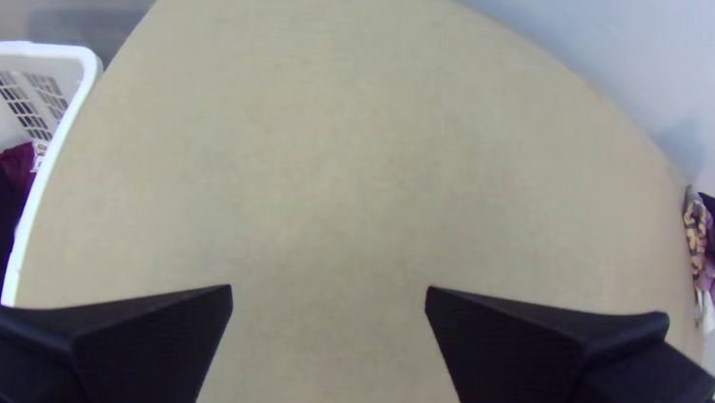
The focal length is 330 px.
Input: What is the depth value of the point at (100, 331)?
A: 1.0 in B: 1.6 in
Output: B
Input: Compared with the point at (515, 255), is the point at (155, 116) closer to the camera?
A: Yes B: No
Output: A
Input: How do the point at (404, 48) and the point at (240, 296) compare, which is closer to the camera?
A: the point at (240, 296) B: the point at (404, 48)
Output: A
Input: How far is the point at (159, 251) from where the picture was taken?
A: 13.5 in B: 4.3 in C: 2.5 in D: 7.7 in
Output: D
Input: need distance the point at (159, 251) to the point at (515, 255)
A: 5.5 in B: 2.7 in C: 1.3 in D: 11.3 in
Output: D
Input: What's the range from the camera to the point at (84, 60)?
A: 8.7 in B: 5.3 in
Output: A
Input: I'm wondering how far the point at (100, 331) is from the point at (84, 60).
A: 6.0 in B: 13.2 in
Output: B
Input: Next, the distance between the point at (404, 48) and the point at (240, 296).
A: 16.1 in B: 10.8 in C: 35.8 in D: 24.0 in
Output: B
